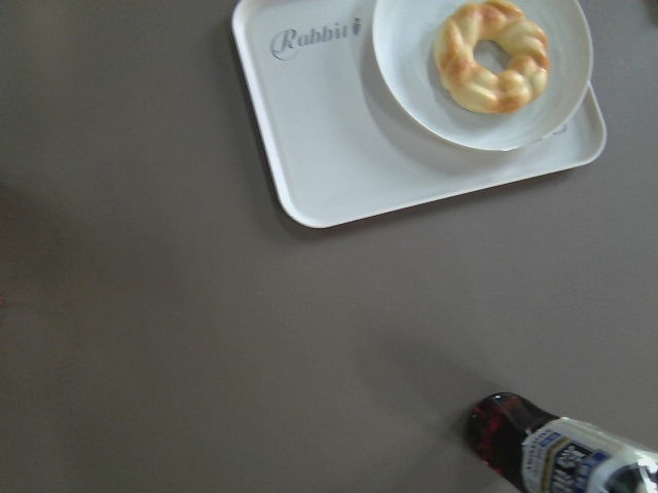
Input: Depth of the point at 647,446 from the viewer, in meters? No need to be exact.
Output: I'd estimate 0.42 meters.
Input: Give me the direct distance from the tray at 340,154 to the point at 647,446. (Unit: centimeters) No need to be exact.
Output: About 37 centimeters, straight-line.
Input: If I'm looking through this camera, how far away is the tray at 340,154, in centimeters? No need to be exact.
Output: Approximately 43 centimeters.
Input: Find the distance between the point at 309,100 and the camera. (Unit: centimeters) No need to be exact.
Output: About 43 centimeters from the camera.
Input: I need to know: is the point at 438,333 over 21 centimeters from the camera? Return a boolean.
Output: true
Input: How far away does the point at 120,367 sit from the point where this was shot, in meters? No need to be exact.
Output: Around 0.40 meters.
